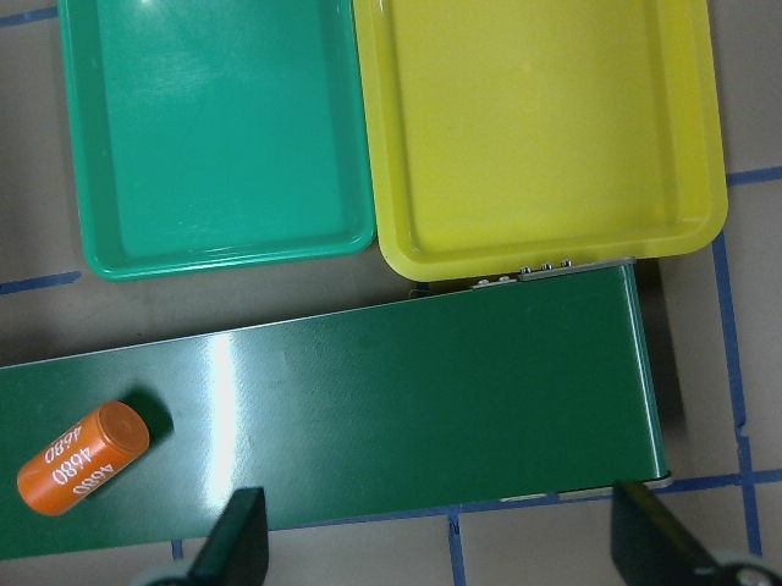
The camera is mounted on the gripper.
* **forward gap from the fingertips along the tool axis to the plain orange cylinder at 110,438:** 0.237 m.
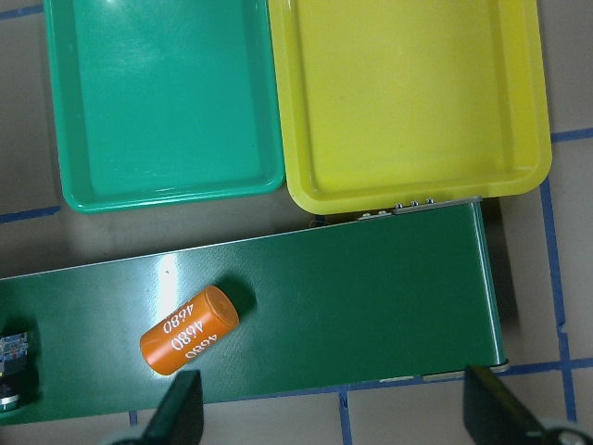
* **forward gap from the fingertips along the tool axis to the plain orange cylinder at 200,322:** 0.226 m.
